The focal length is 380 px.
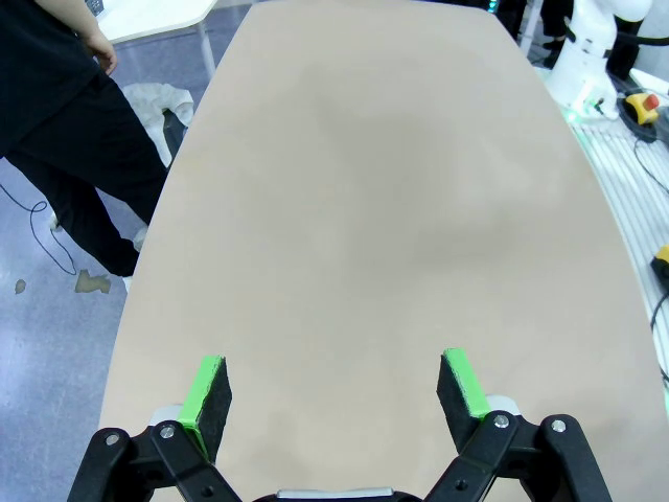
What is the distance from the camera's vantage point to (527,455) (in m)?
0.08

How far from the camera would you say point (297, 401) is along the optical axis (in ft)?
1.03

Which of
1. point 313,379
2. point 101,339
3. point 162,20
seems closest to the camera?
point 313,379

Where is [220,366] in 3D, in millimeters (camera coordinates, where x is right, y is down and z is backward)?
(-38, 36, -119)

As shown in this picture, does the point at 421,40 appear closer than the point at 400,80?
No

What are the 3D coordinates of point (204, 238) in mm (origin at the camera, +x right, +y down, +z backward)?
(-143, -22, -407)

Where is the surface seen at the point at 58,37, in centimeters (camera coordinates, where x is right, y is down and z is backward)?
(-54.3, -43.7, -51.0)

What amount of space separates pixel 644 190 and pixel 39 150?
1.34m

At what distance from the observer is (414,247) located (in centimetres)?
39.4

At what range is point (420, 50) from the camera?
2.041 feet

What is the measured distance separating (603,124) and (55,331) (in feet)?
6.62

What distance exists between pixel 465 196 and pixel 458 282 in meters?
0.12

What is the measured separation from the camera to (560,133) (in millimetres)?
502

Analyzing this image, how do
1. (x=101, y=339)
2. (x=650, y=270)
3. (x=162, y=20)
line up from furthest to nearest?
1. (x=101, y=339)
2. (x=162, y=20)
3. (x=650, y=270)

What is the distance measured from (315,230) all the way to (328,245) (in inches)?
0.95

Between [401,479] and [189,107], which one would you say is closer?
[401,479]

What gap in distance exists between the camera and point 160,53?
240.1cm

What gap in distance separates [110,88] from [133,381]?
2.218 ft

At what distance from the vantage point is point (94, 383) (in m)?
1.17

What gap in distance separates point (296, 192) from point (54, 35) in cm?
62.5

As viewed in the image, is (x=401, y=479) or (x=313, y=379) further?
(x=313, y=379)

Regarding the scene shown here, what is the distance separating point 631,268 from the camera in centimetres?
37.3

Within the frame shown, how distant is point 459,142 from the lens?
1.580ft
